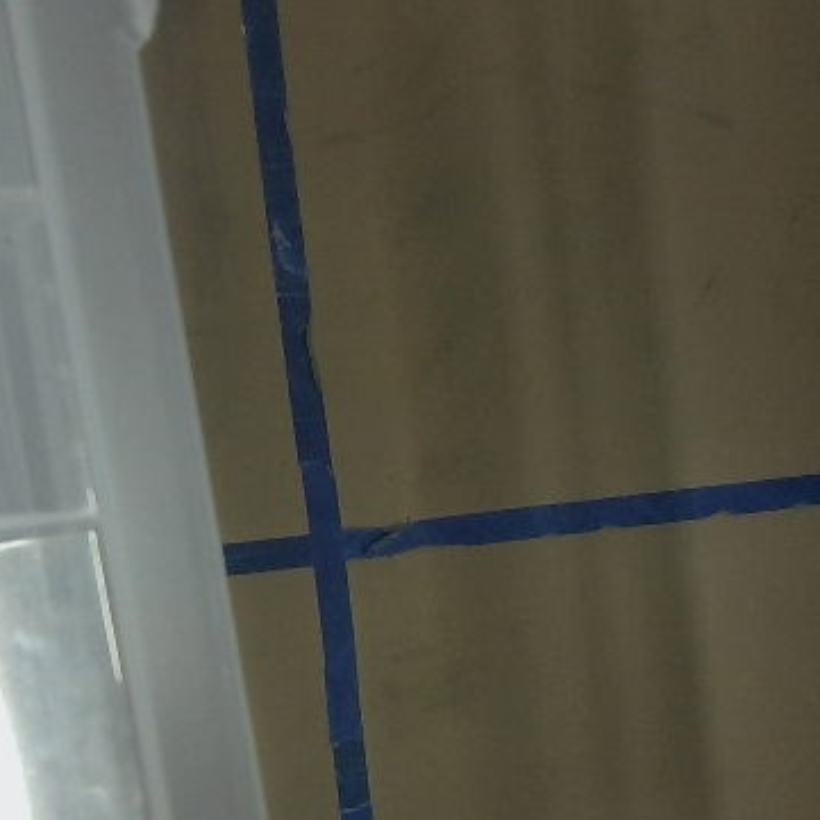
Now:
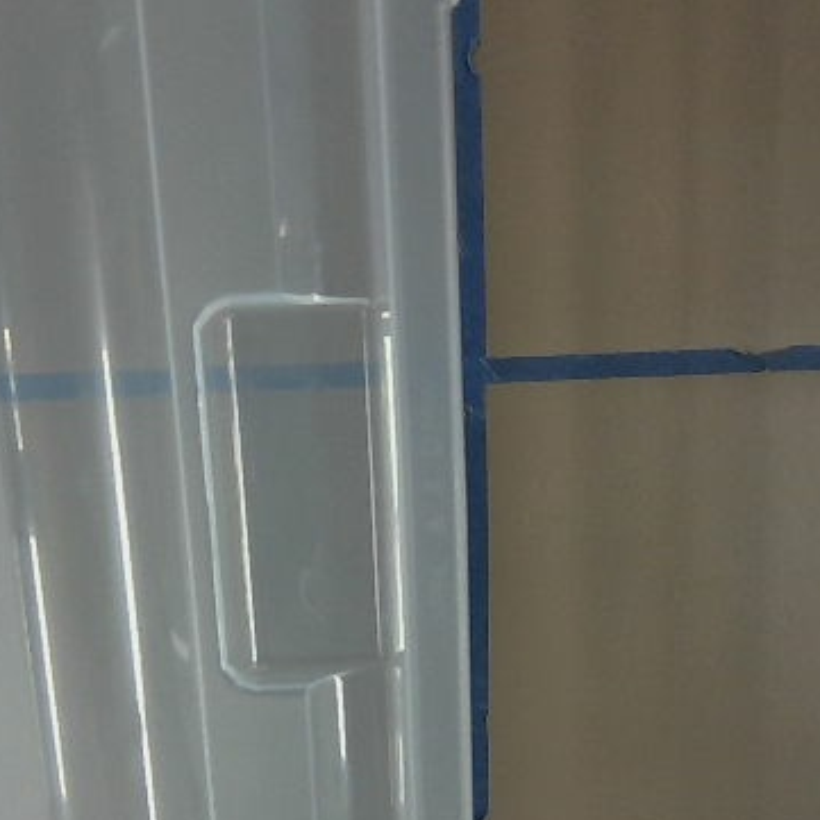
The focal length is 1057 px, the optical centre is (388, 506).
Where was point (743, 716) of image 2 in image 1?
out of view
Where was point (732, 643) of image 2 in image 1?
out of view
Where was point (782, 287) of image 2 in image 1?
out of view
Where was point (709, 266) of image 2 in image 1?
out of view
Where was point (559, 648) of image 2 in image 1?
out of view
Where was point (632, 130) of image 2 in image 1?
out of view
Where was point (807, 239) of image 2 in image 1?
out of view
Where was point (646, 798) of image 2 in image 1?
out of view
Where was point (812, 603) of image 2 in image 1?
out of view
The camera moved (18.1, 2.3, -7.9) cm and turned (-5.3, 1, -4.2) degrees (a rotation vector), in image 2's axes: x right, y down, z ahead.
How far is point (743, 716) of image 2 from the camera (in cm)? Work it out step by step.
Match in image 1: out of view, so can't triangulate
Depth ≈ 45.4 cm
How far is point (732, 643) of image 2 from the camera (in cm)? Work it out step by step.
Match in image 1: out of view, so can't triangulate
Depth ≈ 44.6 cm
